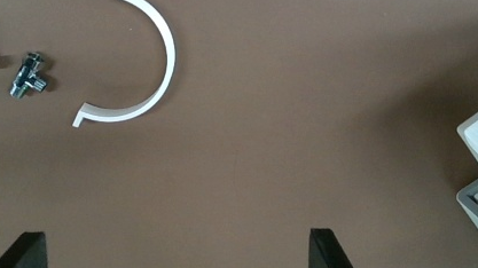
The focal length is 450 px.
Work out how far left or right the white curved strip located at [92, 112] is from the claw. left: 5.3 in
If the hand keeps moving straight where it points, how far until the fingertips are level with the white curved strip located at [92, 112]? 15.1 in
